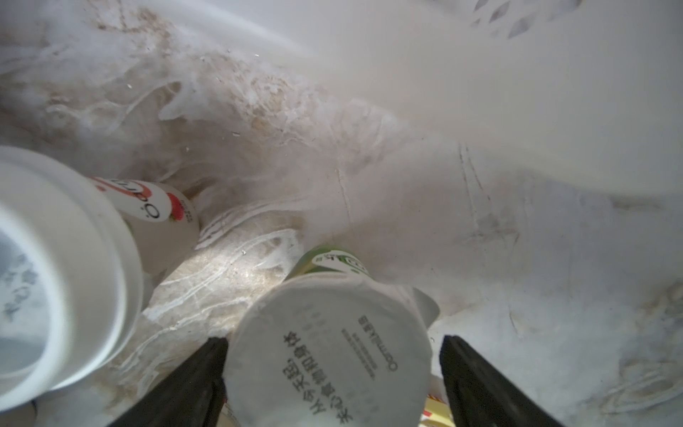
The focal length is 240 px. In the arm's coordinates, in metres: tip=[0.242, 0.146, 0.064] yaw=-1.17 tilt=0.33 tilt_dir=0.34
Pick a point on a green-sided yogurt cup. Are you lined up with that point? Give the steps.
Green-sided yogurt cup: at (324, 365)
Where the gripper would land: (338, 349)
Gap right in the picture ≈ -0.005 m
Gap up in the picture ≈ 0.003 m
Picture right, in the arm's axes = (cos(yaw), sin(yaw)) = (cos(-1.17), sin(-1.17)) = (0.390, -0.921)
Picture up, in the arm's axes = (-sin(yaw), cos(yaw)) = (0.921, 0.390)
Move = gap right * picture right + gap up * picture up = -0.005 * (0.390, -0.921) + 0.003 * (0.921, 0.390) = (0.001, 0.006) m
Target = tip + move = (0.242, 0.146) + (0.001, 0.006) = (0.243, 0.152) m
Distance to move = sqrt(0.001^2 + 0.006^2) = 0.006 m
Lined up (within 0.02 m)? 0.006 < 0.02, so yes
